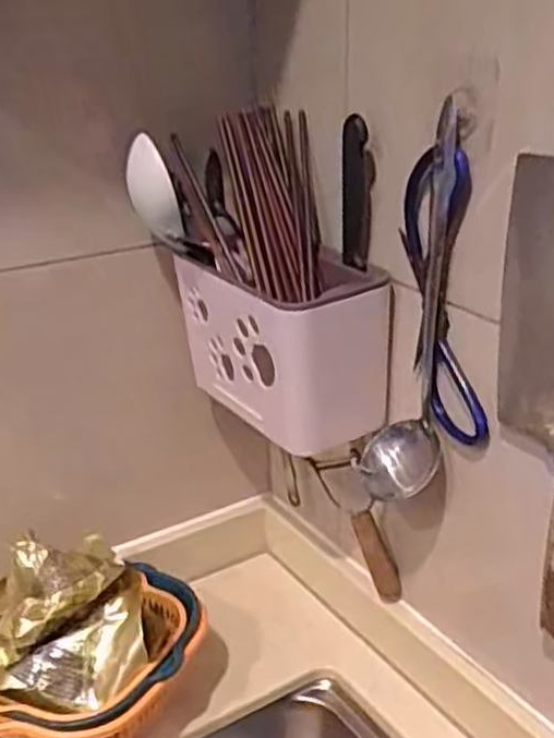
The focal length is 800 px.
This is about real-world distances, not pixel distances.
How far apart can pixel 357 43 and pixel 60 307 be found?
314 millimetres

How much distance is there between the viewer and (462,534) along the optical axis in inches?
32.18

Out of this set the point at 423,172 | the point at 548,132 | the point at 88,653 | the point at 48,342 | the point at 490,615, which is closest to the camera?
the point at 548,132

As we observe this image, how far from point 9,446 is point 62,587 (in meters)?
0.191

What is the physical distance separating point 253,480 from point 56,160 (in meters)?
0.359

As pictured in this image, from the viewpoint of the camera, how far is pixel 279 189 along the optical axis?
721 mm

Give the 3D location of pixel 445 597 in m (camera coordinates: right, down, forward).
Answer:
(0.181, 0.246, 0.817)

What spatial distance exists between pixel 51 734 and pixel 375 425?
34.1cm

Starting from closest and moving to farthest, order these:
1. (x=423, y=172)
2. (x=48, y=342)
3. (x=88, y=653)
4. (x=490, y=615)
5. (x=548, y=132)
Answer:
(x=548, y=132), (x=423, y=172), (x=88, y=653), (x=48, y=342), (x=490, y=615)

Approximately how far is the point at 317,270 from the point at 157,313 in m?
0.162

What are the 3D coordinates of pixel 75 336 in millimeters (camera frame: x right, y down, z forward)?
(-173, -23, 721)

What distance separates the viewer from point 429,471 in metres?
0.605

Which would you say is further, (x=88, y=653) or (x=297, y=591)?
(x=297, y=591)

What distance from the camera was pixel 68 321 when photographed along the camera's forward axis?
71.2 cm

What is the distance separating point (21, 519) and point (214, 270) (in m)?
0.351

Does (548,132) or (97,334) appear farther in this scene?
(97,334)

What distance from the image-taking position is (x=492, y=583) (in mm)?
800

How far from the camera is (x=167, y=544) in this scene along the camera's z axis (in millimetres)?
851

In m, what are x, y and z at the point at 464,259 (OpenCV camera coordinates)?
(0.129, -0.071, 0.565)

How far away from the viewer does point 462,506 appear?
2.676 feet

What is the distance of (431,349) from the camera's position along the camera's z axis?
600mm

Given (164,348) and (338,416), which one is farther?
(164,348)

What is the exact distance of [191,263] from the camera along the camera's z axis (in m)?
0.686
